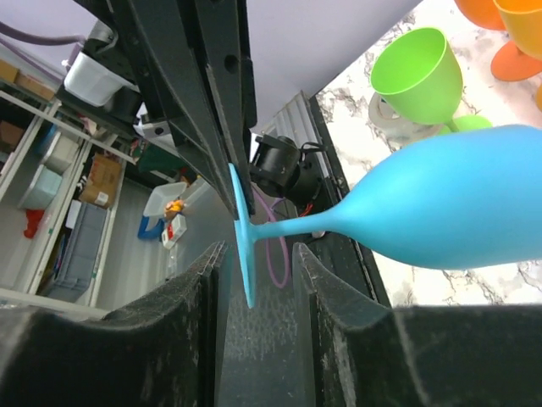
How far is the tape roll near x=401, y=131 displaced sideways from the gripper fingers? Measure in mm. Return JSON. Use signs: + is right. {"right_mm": 200}
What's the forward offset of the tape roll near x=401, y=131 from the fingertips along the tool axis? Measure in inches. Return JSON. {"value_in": 12.8}
